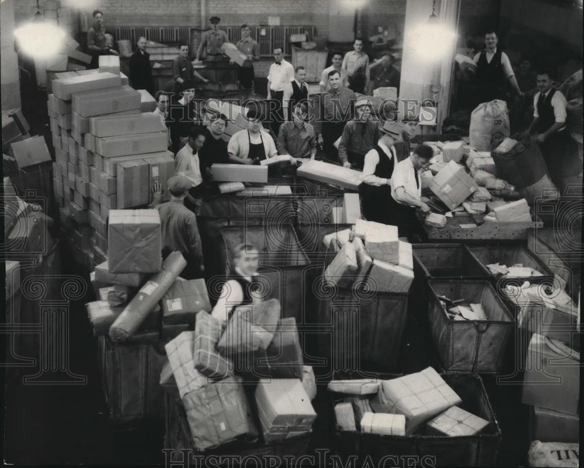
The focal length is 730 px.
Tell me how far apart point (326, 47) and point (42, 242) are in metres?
12.8

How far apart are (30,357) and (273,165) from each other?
342 centimetres

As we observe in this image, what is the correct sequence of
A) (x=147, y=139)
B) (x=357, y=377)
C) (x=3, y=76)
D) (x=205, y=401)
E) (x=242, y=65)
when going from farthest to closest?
1. (x=242, y=65)
2. (x=3, y=76)
3. (x=147, y=139)
4. (x=357, y=377)
5. (x=205, y=401)

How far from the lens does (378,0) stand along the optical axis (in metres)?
18.8

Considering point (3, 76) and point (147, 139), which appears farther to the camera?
point (3, 76)

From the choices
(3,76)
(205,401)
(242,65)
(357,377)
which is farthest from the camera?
(242,65)

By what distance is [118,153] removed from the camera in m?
7.02

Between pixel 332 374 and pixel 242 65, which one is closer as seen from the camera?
pixel 332 374

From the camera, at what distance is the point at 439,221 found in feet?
25.4

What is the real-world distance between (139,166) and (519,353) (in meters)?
3.81

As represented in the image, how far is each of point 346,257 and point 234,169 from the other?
221 centimetres

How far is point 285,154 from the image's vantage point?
8617 mm

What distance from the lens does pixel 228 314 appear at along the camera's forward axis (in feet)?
17.0

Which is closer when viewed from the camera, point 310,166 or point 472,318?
point 472,318

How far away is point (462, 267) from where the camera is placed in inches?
296

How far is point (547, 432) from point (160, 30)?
15676 millimetres

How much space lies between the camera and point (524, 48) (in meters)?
17.1

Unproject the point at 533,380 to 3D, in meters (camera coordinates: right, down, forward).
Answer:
(1.93, 1.17, 5.83)

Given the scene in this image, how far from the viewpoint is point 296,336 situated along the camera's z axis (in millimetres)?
5067

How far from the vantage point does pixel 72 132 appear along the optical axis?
752 cm

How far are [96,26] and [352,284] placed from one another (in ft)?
38.5

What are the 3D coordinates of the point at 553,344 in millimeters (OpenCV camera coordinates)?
(2096, 887, 5844)

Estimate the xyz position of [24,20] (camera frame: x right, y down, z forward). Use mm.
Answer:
(-5523, -4428, 15061)
